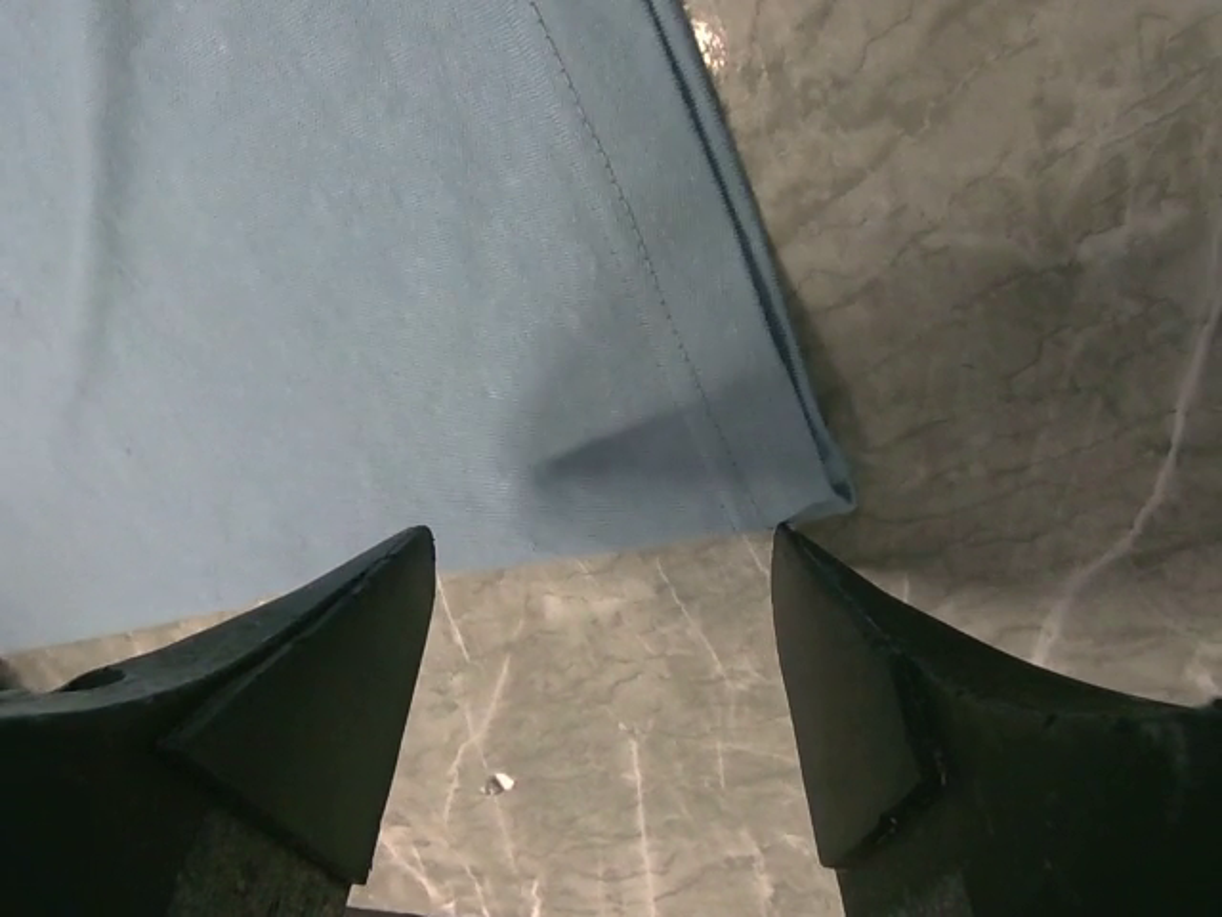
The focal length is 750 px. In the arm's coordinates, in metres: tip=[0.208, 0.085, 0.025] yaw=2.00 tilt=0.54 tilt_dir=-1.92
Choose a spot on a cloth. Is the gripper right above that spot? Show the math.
Cloth: at (358, 272)
Spot straight below the gripper: (632, 505)
Offset right in the image: about -0.064 m
Offset up in the image: about 0.045 m
Image right, in the arm's axes = (cos(yaw), sin(yaw)) = (cos(2.00), sin(2.00)) = (-0.416, 0.909)
Image up, in the arm's axes = (-sin(yaw), cos(yaw)) = (-0.909, -0.416)
Move = offset right * image right + offset up * image up = -0.064 * (-0.416, 0.909) + 0.045 * (-0.909, -0.416) = (-0.014, -0.077) m
Target = tip + move = (0.208, 0.085) + (-0.014, -0.077) = (0.194, 0.008) m
Distance to move = sqrt((-0.014)^2 + (-0.077)^2) = 0.078 m
Lined up (within 0.02 m)? 0.078 >= 0.02, so no
